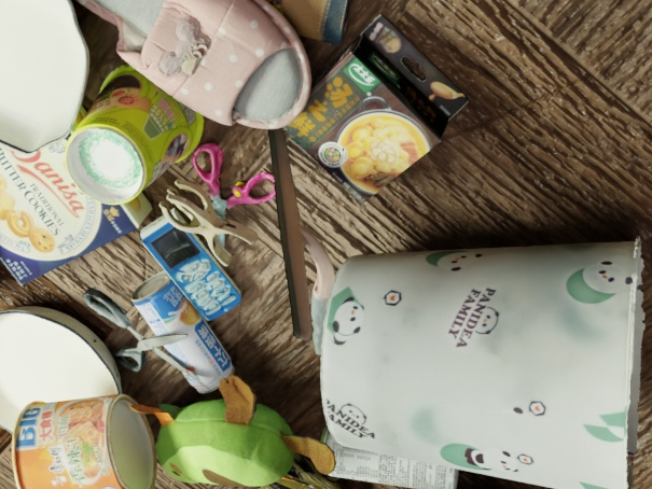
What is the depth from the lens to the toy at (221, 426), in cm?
105.9
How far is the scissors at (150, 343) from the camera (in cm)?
107.6
